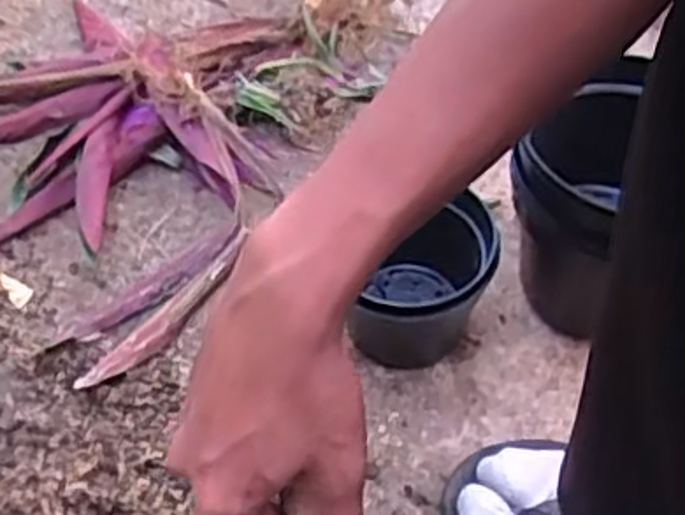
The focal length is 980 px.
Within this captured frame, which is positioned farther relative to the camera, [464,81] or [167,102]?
[167,102]

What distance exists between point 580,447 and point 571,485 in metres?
0.039

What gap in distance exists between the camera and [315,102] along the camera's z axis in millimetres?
917

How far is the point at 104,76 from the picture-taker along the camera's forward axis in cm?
89.9

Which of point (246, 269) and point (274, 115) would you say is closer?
point (246, 269)

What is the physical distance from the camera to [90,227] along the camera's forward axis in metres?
0.847

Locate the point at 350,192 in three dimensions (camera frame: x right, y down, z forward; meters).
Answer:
(0.003, -0.025, 0.380)

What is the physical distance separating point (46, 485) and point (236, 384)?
29.5 centimetres

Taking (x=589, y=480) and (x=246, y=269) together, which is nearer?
(x=246, y=269)

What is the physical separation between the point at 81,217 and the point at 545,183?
40.9cm

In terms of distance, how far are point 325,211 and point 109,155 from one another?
1.793 ft

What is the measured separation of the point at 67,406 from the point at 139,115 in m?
0.275

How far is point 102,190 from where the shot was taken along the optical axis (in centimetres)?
87.0

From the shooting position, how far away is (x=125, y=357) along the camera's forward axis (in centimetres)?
77.2

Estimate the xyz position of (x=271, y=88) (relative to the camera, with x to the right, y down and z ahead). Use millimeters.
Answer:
(-67, -160, 930)

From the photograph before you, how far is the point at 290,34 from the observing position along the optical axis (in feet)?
3.151

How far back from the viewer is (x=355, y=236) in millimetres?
373

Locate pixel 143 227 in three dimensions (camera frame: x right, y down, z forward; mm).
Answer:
(-178, -27, 884)

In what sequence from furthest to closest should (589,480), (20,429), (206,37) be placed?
(206,37), (20,429), (589,480)

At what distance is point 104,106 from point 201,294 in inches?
8.18

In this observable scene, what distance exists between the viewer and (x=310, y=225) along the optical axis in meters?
0.387

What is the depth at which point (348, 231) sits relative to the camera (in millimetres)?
375

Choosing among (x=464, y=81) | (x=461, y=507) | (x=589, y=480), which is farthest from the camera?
(x=461, y=507)
